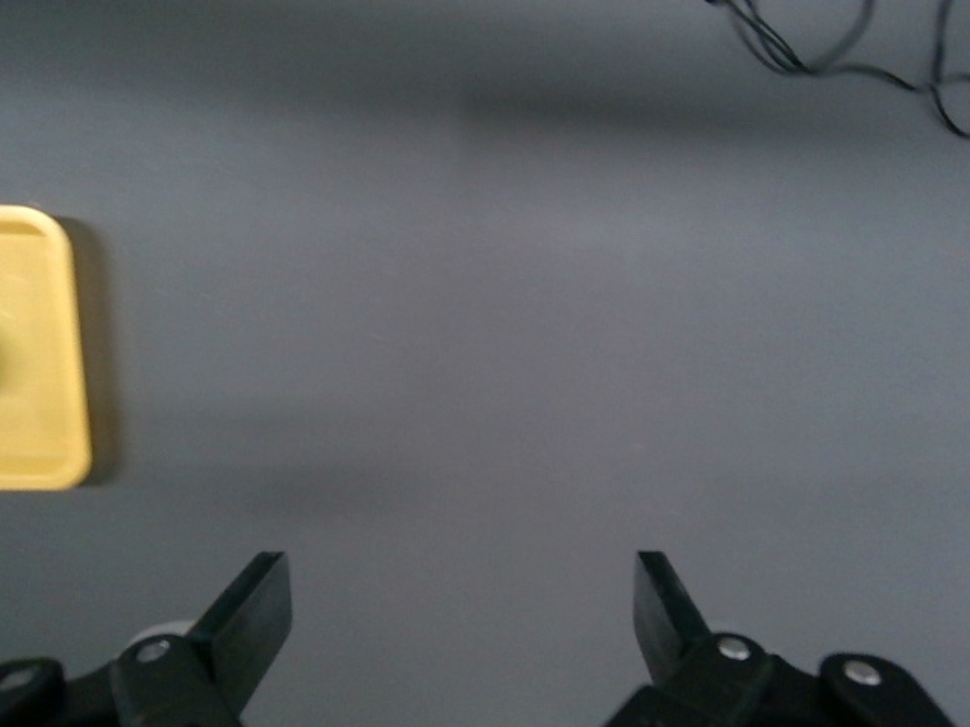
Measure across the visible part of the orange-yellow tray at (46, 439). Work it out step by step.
True size ≈ 25.3 cm
Edge pixels: (45, 215), (45, 488)
Size in the image = 488 − 215 = 273 px
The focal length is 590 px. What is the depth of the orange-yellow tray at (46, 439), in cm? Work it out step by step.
Depth = focal length × true size ÷ size in the image = 590 × 25.3 ÷ 273 = 54.7 cm
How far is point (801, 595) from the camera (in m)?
0.655
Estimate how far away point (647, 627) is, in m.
0.136
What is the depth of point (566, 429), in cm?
60.5
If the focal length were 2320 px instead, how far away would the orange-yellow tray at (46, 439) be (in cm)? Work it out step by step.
Depth = focal length × true size ÷ size in the image = 2320 × 25.3 ÷ 273 = 215.0 cm
